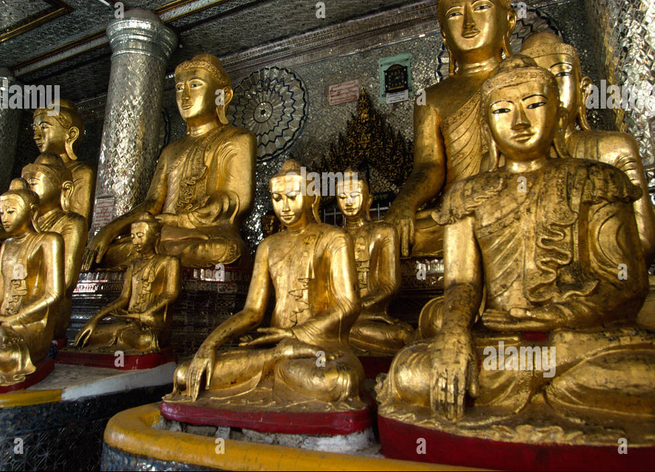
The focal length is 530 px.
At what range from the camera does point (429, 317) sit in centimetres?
196

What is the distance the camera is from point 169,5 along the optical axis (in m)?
5.34

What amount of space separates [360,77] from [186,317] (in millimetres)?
3384

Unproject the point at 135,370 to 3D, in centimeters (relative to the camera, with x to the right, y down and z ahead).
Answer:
(-91, 63, 249)

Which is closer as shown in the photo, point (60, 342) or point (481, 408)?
point (481, 408)

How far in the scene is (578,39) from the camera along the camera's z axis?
180 inches

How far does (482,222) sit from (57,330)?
8.10ft

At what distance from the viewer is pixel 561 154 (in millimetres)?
1805

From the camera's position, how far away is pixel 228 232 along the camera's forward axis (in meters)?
4.09

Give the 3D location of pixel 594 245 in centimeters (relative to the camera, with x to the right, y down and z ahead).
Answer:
(75, 3, 149)

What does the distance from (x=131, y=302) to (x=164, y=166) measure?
2.07 meters

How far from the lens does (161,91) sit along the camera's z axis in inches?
219

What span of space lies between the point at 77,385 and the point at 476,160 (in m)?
2.50

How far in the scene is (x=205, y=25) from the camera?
18.4ft

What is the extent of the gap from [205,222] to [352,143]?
185 cm

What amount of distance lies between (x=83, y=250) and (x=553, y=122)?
253 centimetres

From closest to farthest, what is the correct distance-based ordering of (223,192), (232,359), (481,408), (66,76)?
(481,408)
(232,359)
(223,192)
(66,76)

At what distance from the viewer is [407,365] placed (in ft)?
4.58

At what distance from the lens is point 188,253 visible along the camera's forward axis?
12.0 ft

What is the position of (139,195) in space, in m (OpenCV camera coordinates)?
(-1.89, -0.41, 5.25)

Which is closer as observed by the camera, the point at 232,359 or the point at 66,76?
the point at 232,359

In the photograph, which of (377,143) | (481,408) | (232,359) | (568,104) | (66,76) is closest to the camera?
(481,408)
